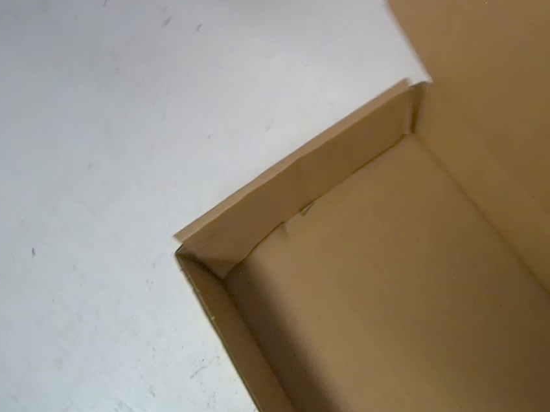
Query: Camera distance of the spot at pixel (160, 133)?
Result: It's roughly 13.6 in from the lens.
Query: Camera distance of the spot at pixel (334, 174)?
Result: It's roughly 11.4 in from the lens.
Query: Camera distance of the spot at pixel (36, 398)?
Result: It's roughly 11.8 in from the lens.
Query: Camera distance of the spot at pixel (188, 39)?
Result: It's roughly 14.6 in from the lens.
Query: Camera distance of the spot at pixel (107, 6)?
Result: It's roughly 15.7 in from the lens.
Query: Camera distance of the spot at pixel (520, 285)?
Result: It's roughly 9.7 in from the lens.
